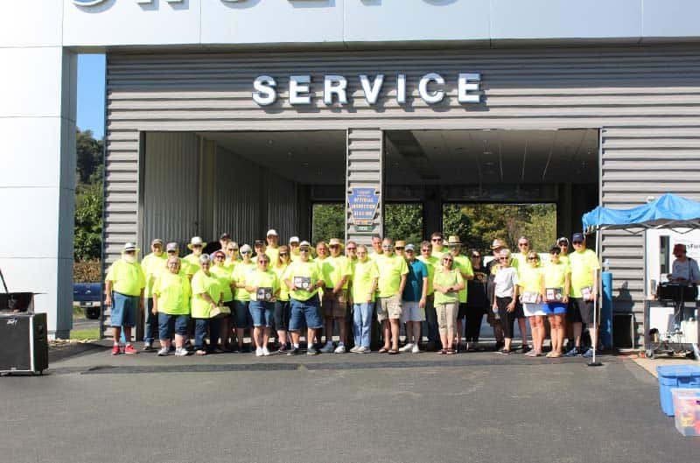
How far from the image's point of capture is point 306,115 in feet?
50.5

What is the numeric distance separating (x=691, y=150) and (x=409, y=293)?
207 inches

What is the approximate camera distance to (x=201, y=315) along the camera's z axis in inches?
537

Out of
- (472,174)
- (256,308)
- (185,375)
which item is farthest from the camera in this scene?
(472,174)

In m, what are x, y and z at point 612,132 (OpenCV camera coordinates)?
(4.34, -1.63, 14.85)

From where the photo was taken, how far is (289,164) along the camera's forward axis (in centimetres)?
2542

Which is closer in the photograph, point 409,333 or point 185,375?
point 185,375

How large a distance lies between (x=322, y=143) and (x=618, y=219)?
9.32 meters

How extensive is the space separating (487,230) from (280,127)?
151 feet

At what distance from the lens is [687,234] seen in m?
14.3

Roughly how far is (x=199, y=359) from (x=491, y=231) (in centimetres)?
4843

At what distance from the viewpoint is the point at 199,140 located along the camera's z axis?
787 inches

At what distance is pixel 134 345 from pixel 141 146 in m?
3.49

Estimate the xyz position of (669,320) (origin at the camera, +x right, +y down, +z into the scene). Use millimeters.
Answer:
(4558, 1272, 12836)

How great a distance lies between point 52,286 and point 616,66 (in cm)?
1012

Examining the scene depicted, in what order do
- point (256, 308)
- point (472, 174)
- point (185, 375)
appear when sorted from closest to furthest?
1. point (185, 375)
2. point (256, 308)
3. point (472, 174)

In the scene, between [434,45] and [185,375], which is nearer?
[185,375]

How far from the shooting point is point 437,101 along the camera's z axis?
1512cm

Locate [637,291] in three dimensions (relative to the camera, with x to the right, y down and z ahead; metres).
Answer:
(4.64, 0.96, 14.55)

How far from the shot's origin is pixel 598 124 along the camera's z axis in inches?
586

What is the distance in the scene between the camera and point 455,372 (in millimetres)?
11320

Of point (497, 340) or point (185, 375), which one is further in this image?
point (497, 340)

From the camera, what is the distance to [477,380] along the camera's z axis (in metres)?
10.7
